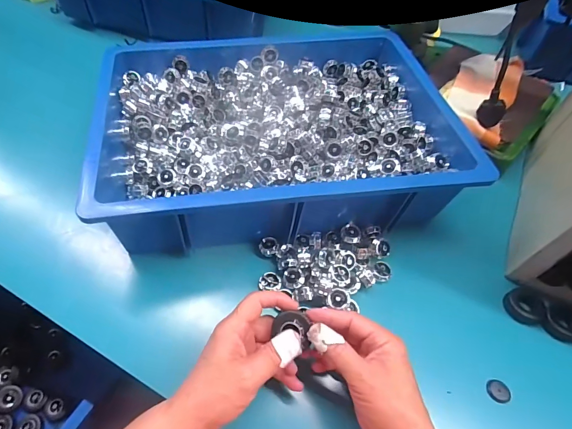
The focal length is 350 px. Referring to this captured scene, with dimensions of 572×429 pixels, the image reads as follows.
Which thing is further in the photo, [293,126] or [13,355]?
[13,355]

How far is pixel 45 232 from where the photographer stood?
76.2cm

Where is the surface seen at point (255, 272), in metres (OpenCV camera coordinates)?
(-0.041, 0.074, 0.439)

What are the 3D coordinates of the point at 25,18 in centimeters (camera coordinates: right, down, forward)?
(-75.3, -56.6, 92.3)

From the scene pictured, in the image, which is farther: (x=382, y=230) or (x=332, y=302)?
(x=382, y=230)

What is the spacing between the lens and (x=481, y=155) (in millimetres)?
430

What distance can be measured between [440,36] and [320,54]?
0.39 metres

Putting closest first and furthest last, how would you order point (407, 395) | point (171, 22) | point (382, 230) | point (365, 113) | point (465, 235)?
point (407, 395) < point (382, 230) < point (365, 113) < point (465, 235) < point (171, 22)

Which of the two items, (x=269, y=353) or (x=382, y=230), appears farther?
(x=382, y=230)

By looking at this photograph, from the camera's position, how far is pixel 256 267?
43.6 centimetres

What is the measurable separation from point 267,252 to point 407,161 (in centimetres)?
23.5

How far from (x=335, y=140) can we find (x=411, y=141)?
109 millimetres

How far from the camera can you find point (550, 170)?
0.51 meters

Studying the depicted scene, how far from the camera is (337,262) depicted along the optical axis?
0.42 metres

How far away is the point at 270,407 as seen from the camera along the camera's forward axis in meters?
0.35

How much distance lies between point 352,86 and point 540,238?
0.34 m

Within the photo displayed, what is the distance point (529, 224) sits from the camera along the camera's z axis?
1.574 feet

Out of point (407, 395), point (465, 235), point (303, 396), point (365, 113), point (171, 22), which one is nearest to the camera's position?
point (407, 395)

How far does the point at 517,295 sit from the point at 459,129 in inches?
8.36

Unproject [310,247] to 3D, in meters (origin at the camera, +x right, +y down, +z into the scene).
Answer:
(0.029, 0.041, 0.438)

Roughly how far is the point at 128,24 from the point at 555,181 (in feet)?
2.67

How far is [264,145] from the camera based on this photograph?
0.46m

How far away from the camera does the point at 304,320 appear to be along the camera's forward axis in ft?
1.07
